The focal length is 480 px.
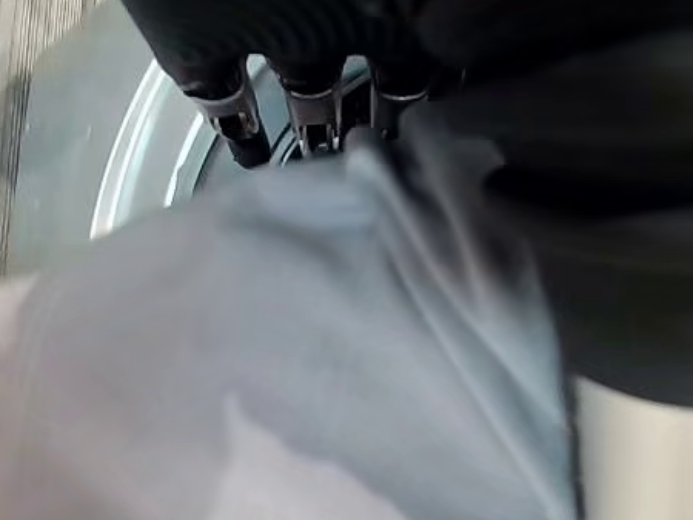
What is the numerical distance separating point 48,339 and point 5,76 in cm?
48.9

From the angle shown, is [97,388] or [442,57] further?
[97,388]

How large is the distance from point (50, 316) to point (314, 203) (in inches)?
3.62

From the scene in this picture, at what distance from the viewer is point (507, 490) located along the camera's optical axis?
0.293ft

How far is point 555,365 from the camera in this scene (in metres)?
0.074

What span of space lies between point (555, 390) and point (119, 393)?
4.24 inches

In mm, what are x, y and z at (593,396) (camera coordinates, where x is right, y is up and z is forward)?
(33, -18, 62)

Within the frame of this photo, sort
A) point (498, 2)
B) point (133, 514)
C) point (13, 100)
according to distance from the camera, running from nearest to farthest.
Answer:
point (498, 2) < point (133, 514) < point (13, 100)

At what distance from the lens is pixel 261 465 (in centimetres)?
10.9

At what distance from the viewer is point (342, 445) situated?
0.337ft

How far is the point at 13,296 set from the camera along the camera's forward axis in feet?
0.511

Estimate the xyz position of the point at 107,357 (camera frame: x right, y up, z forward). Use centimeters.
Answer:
(-6.5, -2.7, 13.4)

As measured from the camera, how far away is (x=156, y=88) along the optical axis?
311 mm

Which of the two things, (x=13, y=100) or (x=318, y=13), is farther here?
(x=13, y=100)

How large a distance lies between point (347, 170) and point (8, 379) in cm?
12.0

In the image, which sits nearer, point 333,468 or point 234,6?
point 234,6

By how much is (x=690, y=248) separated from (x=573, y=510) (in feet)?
0.175

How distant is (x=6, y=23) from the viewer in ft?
1.669

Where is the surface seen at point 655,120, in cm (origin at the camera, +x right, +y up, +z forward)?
(2.8, 1.3, 4.2)

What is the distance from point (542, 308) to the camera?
8.1 centimetres

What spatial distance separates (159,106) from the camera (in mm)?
313

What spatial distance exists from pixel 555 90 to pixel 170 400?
11.2 centimetres

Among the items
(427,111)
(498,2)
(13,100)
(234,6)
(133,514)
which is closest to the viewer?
(498,2)
